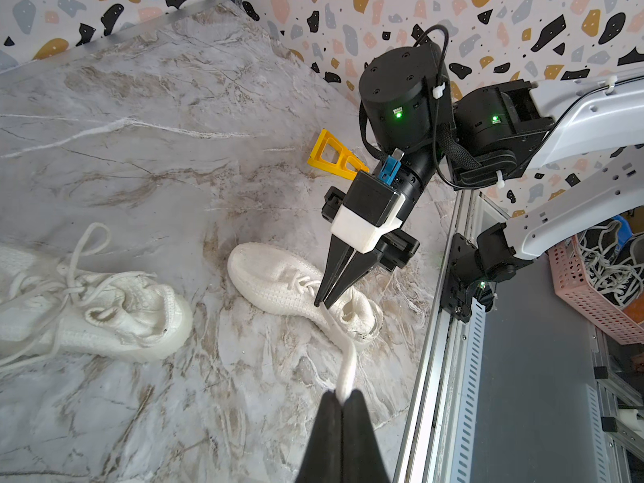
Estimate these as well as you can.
[request] how far between the spot at pixel [139, 354] and the spot at pixel [490, 347]
[A] 0.59 meters
[B] 1.28 meters
[reply] [A]
[request] Quick check: how far is the spot at pixel [251, 310] from the spot at pixel [502, 391]?
[A] 0.50 meters
[B] 0.21 meters
[C] 0.13 meters
[D] 0.32 meters
[reply] [A]
[request] The spot at pixel [251, 310] is how far from the camera?
[A] 1.51 meters
[B] 0.76 meters
[C] 0.19 meters
[D] 0.38 meters
[reply] [D]
[request] Do you think the spot at pixel [502, 391] or the spot at pixel [292, 331] is closer to the camera?
[A] the spot at pixel [292, 331]
[B] the spot at pixel [502, 391]
[reply] [A]
